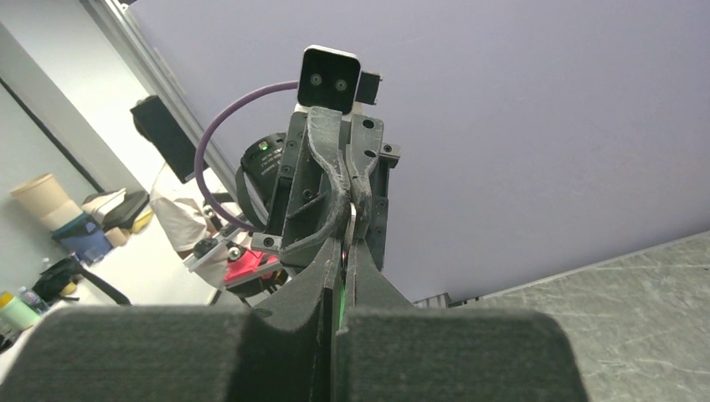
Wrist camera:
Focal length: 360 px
Input: Can you tell how far point (x=124, y=115) is from the camera? Give it in centimeters.
Output: ~301.3 cm
Input: how about the thin silver key located at (x=353, y=219), is it farther than 20 cm from the camera
(yes/no)
Output: No
Input: Looking at this photo, what's the depth of point (x=266, y=141)? Give it in centimeters.
Output: ~32.1 cm
Input: Seen from the camera, which is farther off, point (x=397, y=190) or point (x=298, y=312)?
Output: Point (x=397, y=190)
Input: What's the spatial distance between point (x=397, y=190) and the thin silver key located at (x=353, y=219)? Give it in centimeters.
Output: ~66.1 cm
Input: Need the farther of point (x=361, y=44) and point (x=61, y=40) from the camera.
Output: Point (x=61, y=40)
